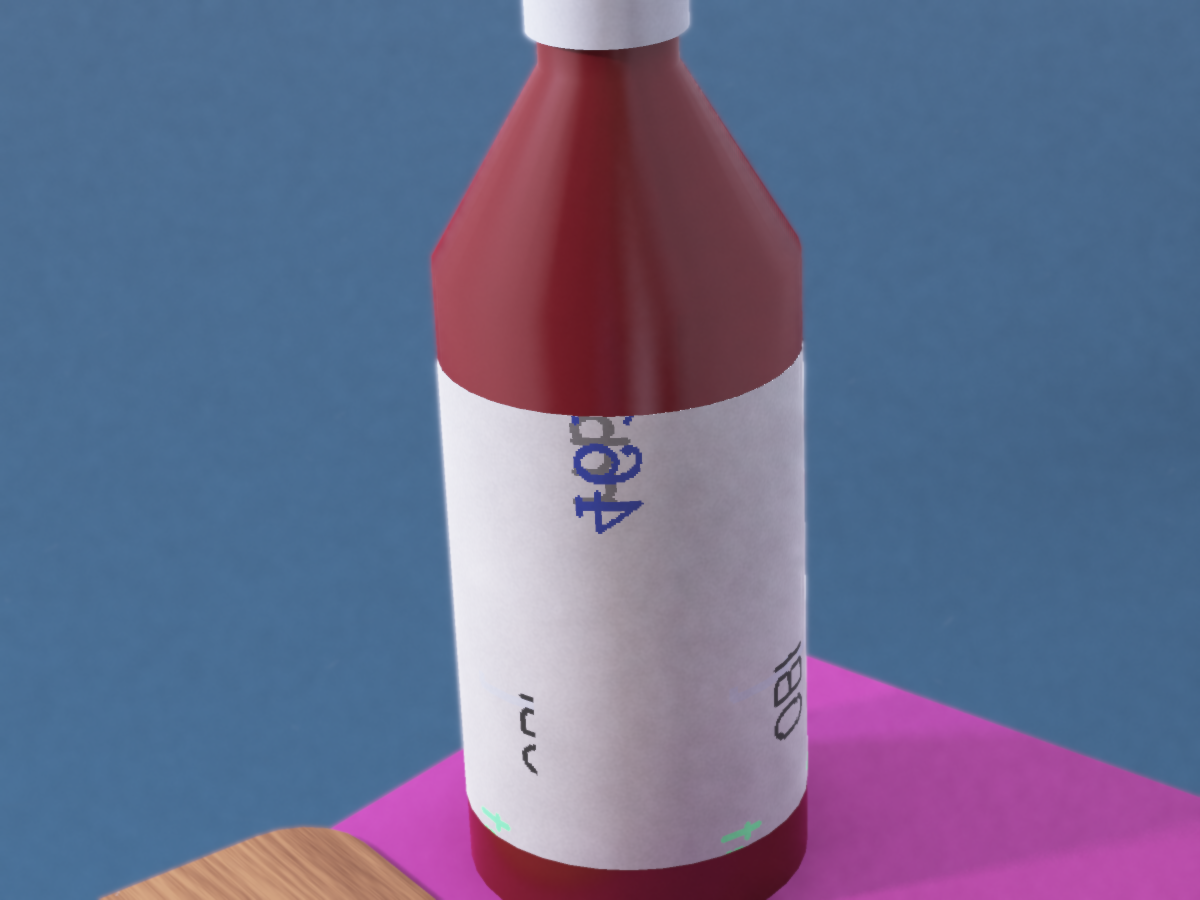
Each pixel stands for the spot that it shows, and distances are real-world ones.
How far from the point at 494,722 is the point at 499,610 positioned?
0.086 feet

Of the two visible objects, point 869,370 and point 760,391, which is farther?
point 869,370

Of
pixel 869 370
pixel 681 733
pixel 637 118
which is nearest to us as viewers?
pixel 637 118

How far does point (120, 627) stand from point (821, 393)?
28.14 inches

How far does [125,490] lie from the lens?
7.877 feet

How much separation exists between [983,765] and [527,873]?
0.109m

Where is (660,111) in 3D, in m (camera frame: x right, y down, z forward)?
(0.011, -0.060, 0.489)

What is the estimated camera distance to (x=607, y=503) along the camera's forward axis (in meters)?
0.498

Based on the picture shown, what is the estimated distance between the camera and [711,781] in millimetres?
526

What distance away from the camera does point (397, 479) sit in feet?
7.872

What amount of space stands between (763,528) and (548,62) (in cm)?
9.5

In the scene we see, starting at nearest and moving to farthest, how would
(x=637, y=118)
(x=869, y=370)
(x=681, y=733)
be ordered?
(x=637, y=118) → (x=681, y=733) → (x=869, y=370)

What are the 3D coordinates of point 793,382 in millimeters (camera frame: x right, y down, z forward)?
(36, -13, 511)

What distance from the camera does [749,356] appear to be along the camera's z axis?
0.496 m

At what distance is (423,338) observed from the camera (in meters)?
2.695

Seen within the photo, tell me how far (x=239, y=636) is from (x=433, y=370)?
21.16 inches

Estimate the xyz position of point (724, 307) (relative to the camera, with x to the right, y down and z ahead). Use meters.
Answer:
(0.022, -0.025, 0.488)

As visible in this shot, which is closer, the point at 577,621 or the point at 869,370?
the point at 577,621

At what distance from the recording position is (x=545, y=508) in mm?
501

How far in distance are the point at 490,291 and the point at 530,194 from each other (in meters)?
0.019

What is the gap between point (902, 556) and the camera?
2.226 meters

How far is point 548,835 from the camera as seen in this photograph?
53.2 centimetres
